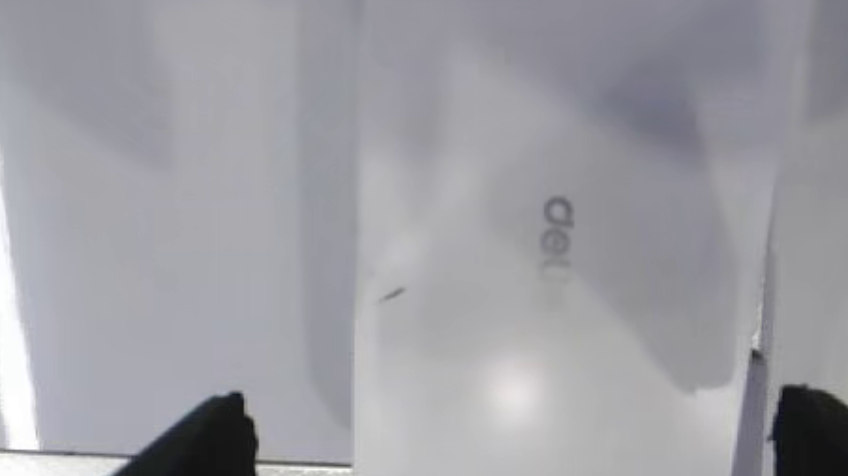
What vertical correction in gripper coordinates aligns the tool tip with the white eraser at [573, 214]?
Up: 0.9 in
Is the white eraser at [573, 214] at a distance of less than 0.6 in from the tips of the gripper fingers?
No
